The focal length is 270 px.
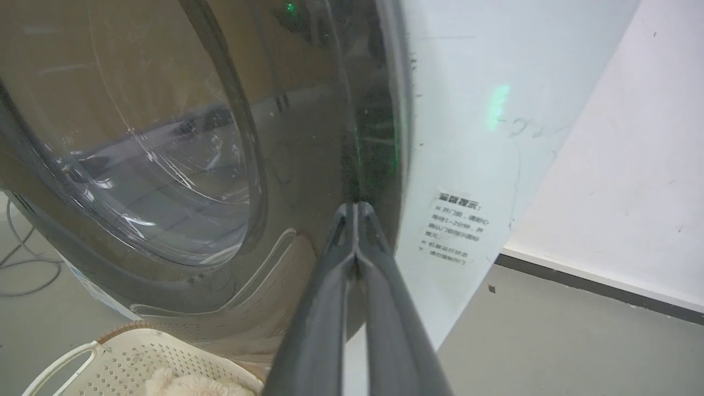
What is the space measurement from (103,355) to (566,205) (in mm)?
945

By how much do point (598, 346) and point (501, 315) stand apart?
241 millimetres

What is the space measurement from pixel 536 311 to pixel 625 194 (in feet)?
1.16

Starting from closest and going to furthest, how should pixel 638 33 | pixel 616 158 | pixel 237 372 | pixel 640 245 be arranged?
1. pixel 237 372
2. pixel 638 33
3. pixel 616 158
4. pixel 640 245

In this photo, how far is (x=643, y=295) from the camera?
714mm

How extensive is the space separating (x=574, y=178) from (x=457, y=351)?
0.47m

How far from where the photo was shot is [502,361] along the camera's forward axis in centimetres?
57.6

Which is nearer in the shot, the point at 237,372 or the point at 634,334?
the point at 237,372

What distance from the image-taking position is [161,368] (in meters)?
0.37

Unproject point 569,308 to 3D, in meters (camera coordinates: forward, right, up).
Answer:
(0.713, 0.596, -0.306)

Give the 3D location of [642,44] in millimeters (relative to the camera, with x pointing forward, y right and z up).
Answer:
(454, 529, 276)

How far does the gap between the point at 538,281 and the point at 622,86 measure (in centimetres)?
54.2

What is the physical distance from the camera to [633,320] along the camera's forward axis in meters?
0.70

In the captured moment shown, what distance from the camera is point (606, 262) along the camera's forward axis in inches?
27.48

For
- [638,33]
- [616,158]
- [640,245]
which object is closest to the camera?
[638,33]

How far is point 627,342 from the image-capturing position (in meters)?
0.64

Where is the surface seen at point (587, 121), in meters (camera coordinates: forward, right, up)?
(0.541, 0.490, 0.156)

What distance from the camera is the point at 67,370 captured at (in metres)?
0.43

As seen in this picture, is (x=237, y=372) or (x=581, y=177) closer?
(x=237, y=372)

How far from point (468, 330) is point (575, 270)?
14.89 inches

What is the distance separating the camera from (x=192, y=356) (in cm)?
37.2

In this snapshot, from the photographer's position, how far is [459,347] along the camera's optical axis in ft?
1.94
